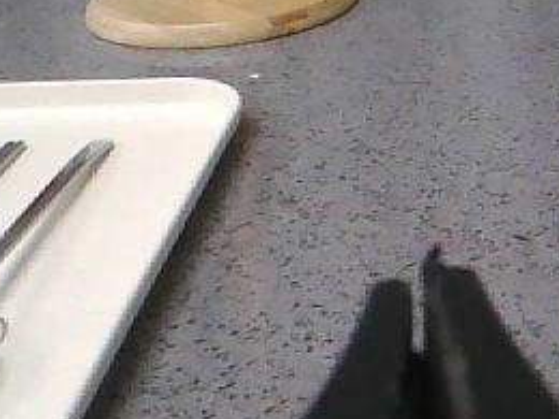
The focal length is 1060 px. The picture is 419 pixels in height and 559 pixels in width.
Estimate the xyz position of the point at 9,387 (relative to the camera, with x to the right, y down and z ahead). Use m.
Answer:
(-0.070, 0.046, 0.301)

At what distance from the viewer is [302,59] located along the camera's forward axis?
506 mm

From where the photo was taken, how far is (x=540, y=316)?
0.299 meters

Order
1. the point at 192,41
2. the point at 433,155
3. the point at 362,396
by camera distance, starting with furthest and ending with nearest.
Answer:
the point at 192,41, the point at 433,155, the point at 362,396

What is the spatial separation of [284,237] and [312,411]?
269 millimetres

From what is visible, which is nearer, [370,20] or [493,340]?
[493,340]

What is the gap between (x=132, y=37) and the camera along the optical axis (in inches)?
21.48

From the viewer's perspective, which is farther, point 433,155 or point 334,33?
point 334,33

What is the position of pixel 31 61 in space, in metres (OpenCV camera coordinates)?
(-0.122, -0.074, 0.539)

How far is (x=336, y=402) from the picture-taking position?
8.9cm

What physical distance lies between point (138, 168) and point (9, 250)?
74 mm

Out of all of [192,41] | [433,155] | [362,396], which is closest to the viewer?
[362,396]

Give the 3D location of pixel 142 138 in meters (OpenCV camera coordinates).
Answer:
(-0.055, -0.029, 0.437)

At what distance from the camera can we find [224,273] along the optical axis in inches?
13.44

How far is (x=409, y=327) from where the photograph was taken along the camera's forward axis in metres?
0.102

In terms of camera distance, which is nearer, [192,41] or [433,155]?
[433,155]

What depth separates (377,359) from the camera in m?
0.095

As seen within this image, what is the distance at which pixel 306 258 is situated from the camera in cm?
34.3

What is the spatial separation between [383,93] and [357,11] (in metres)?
0.121

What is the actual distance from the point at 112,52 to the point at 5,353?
25.5 cm

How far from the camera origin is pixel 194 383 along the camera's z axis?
0.295m

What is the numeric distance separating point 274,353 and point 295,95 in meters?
0.186

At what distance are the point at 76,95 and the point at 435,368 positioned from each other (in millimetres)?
392
